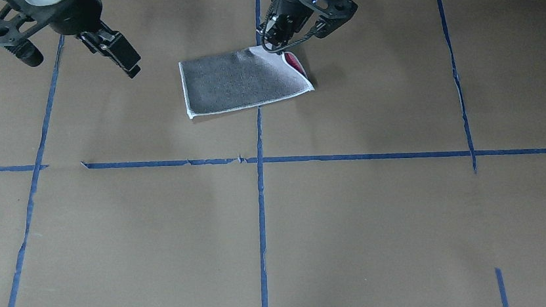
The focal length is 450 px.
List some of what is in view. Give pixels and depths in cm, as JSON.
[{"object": "pink towel", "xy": [251, 76], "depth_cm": 88.9}]
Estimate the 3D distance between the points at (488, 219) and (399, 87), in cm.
29.3
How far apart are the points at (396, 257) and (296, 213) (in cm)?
18.6
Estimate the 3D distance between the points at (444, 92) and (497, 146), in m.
0.142
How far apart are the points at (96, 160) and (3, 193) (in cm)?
15.9
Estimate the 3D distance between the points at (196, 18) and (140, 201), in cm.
39.1
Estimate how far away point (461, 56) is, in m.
0.944
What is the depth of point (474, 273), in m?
0.762
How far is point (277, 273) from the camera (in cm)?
75.3
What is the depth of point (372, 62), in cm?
92.8
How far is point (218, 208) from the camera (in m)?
0.792
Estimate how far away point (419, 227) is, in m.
0.797
